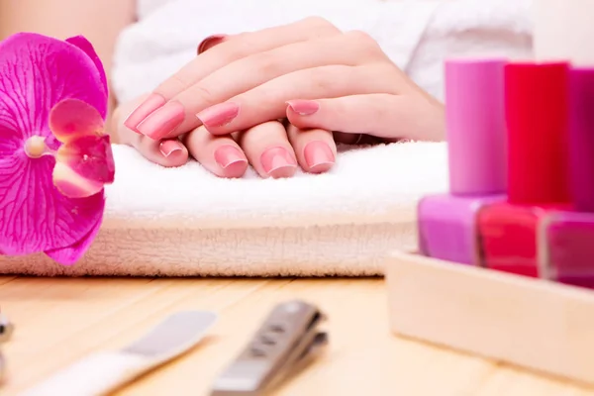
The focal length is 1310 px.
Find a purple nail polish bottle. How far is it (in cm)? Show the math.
Pixel: (467, 160)
Endpoints: (449, 259), (485, 59)
Size in pixels = sqrt((485 - 449)**2 + (259 - 59)**2) = 203 px
Actual size ~ 6.6 cm
Depth = focal length * actual size / size in pixels = 1310 * 6.6 / 203 = 42.6 cm
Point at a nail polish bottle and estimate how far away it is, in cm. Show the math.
Pixel: (529, 166)
Endpoints: (511, 271), (546, 63)
Size in pixels = sqrt((546 - 511)**2 + (271 - 63)**2) = 211 px
Actual size ~ 6.5 cm
Depth = focal length * actual size / size in pixels = 1310 * 6.5 / 211 = 40.4 cm
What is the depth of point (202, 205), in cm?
49.4
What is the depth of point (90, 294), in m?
0.493
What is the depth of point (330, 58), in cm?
56.5
